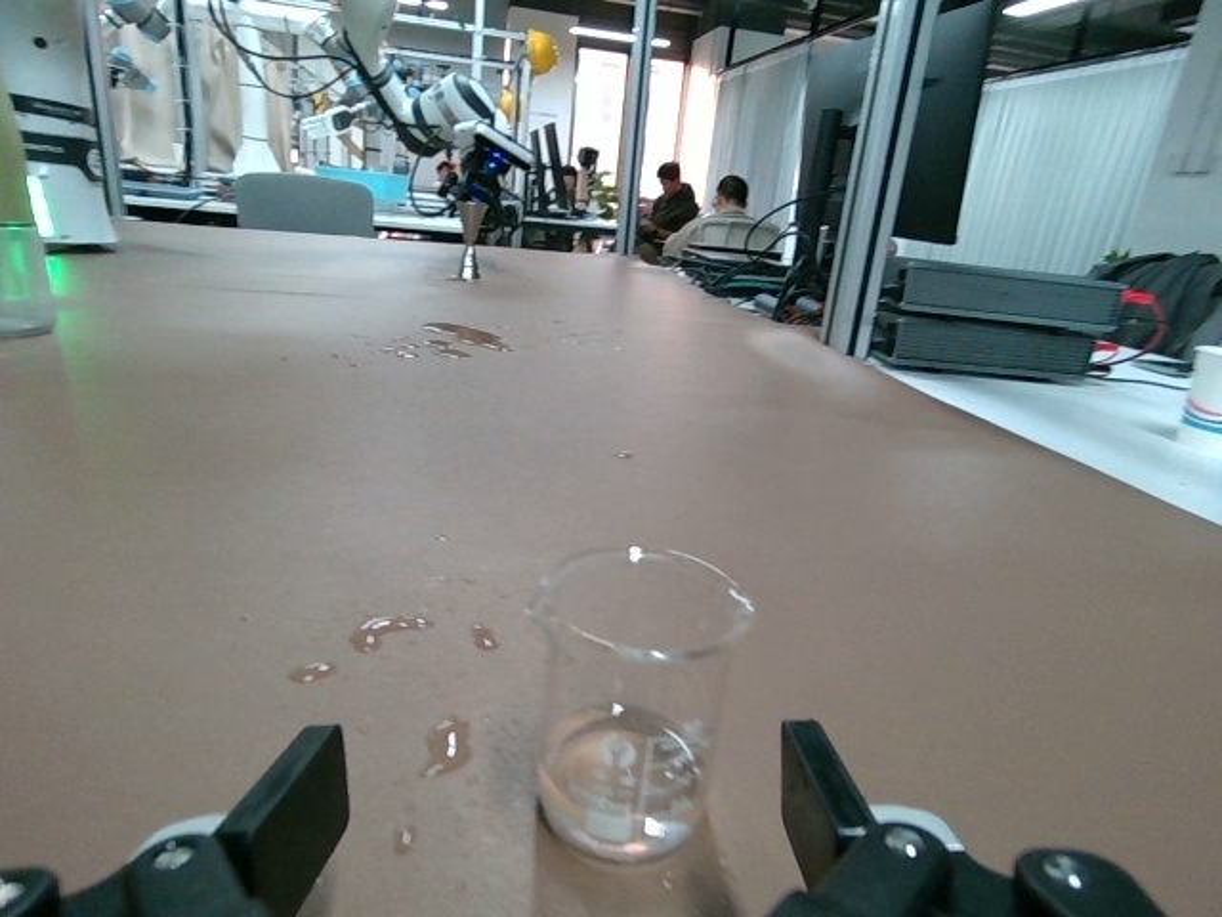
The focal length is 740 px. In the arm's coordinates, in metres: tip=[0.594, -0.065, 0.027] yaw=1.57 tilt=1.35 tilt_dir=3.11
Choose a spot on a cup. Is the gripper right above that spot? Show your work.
Cup: pixel (642, 625)
Going straight down, the gripper lands at: (552, 857)
Gap right in the picture ≈ 0.020 m
Gap up in the picture ≈ 0.051 m
Picture right, in the arm's axes = (cos(yaw), sin(yaw)) = (cos(1.57), sin(1.57)) = (0.001, 1.000)
Picture up, in the arm's axes = (-sin(yaw), cos(yaw)) = (-1.000, 0.001)
Move = gap right · picture right + gap up · picture up = 0.020 · (0.001, 1.000) + 0.051 · (-1.000, 0.001) = (-0.051, 0.020) m
New position = tip + move = (0.594, -0.065) + (-0.051, 0.020) = (0.543, -0.045) m
Distance to move = √((-0.051)² + 0.020²) = 0.055 m
Lined up (within 0.02 m)? 0.055 ≥ 0.02, so no
